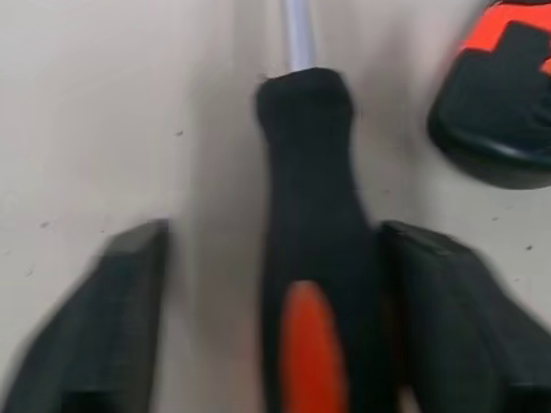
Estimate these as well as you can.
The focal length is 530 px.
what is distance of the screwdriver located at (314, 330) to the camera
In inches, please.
~3.3 in
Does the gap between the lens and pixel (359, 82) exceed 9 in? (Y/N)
N
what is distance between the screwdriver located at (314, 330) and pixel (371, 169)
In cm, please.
~3.8 cm
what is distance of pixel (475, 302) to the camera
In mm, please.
~73 mm
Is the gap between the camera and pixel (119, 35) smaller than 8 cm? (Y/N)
N
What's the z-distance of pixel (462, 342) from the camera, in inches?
~2.9 in
